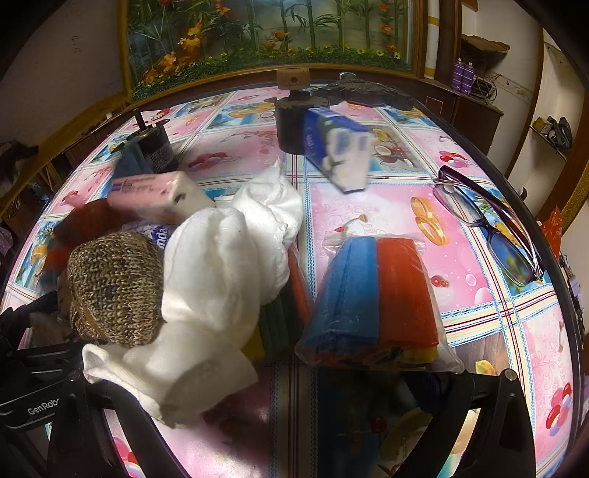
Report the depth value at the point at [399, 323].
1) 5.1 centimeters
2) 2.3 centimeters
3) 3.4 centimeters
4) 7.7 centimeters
4)
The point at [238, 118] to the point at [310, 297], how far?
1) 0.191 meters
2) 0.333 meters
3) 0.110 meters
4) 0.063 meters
2)
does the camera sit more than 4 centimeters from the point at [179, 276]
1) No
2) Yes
2)
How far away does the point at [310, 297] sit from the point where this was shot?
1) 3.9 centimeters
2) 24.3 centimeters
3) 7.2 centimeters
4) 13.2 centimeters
4)
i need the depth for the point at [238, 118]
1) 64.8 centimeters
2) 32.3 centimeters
2)
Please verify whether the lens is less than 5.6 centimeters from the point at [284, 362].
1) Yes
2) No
2)
